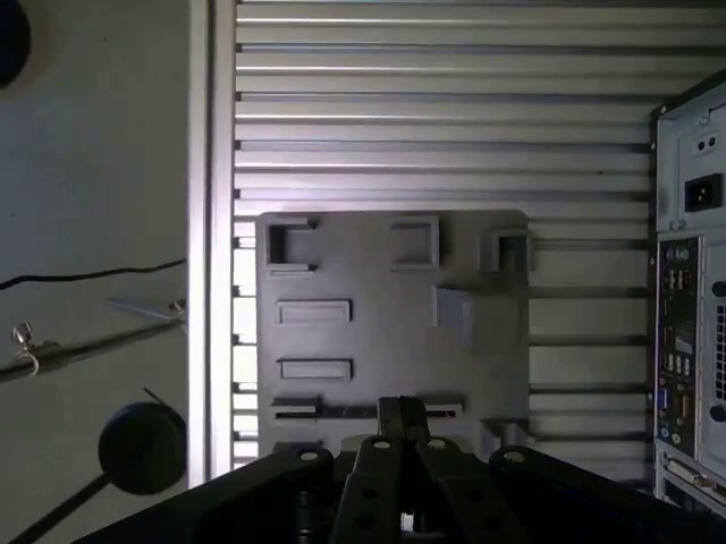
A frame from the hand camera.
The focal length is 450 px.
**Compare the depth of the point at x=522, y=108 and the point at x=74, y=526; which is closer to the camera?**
The point at x=522, y=108 is in front.

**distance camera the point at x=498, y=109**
Approximately 36.2 cm.

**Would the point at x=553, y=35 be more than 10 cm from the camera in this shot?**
Yes

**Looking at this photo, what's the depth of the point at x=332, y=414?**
Looks like 35.1 cm.

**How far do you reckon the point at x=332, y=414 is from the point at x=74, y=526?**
roughly 124.0 cm

